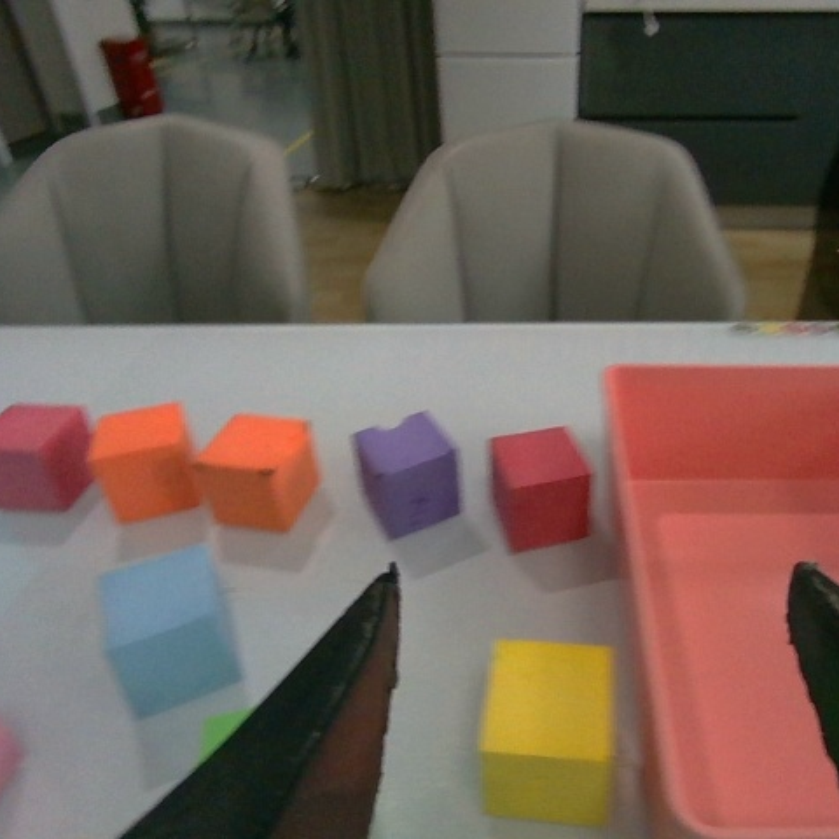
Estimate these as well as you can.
1. fingertips to the purple cube at column 408, row 462, forward component along the approach axis only? Reply in plain English.
Looks like 32.8 cm.
2. can u tell if the purple cube at column 408, row 462 is left or right of gripper
Reply in plain English.
Should be left.
